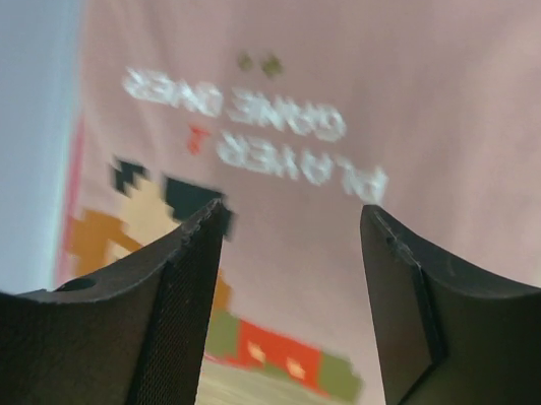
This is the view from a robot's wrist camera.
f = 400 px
Along the approach vector, what's the offset from the TCP to the pink cloth at [439, 77]?
3.4 inches.

The pink cloth at [439, 77]: left or right of the hand?
Right.

